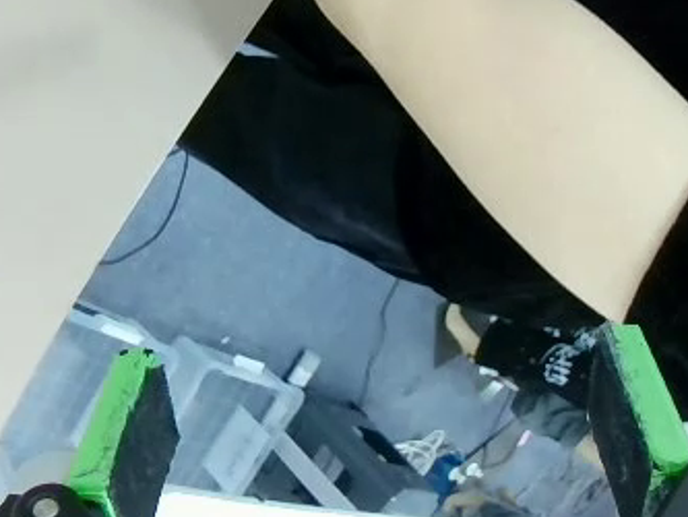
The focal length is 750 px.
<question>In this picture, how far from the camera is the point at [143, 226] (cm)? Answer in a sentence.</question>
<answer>The camera sees the point at [143, 226] at a depth of 164.6 centimeters.</answer>
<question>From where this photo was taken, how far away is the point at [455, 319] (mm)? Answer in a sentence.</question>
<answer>In this image, the depth of the point at [455, 319] is roughly 2499 millimeters.</answer>
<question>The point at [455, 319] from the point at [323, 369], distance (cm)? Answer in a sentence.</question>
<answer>The point at [323, 369] lies at a distance from the point at [455, 319] of about 53.1 centimeters.</answer>
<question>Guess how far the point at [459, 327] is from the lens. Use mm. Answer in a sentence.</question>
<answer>The camera sees the point at [459, 327] at a depth of 2501 millimeters.</answer>
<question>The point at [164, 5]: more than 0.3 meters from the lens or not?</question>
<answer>Yes.</answer>
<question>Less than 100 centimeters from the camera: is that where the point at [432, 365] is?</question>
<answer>No.</answer>
